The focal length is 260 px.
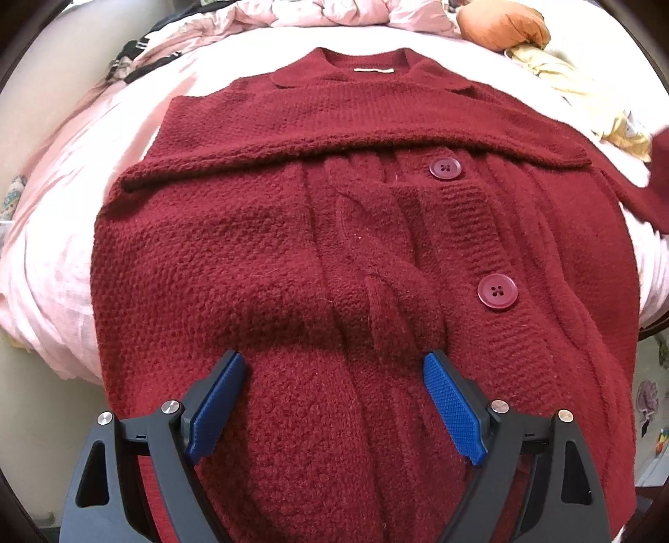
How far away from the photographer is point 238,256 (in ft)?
0.435

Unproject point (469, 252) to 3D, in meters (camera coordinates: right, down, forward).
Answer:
(0.069, -0.016, 0.119)

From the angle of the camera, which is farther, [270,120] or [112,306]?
[270,120]

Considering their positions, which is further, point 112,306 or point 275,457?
point 112,306

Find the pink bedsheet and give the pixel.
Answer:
(54, 267)

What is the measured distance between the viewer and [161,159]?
0.154 m

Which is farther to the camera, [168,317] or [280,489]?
[168,317]

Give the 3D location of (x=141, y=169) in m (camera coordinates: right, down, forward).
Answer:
(-0.154, -0.092, 0.149)

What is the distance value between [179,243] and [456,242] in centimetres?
15.8

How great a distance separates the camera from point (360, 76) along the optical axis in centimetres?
25.3

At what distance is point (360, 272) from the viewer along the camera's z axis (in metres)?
0.111

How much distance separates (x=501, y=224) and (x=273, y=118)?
20.9cm

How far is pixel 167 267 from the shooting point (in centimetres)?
13.1

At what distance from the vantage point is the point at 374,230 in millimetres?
127

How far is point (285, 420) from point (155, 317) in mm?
97

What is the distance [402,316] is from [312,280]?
0.135ft

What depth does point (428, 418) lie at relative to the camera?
0.093 metres

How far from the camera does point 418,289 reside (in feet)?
0.342
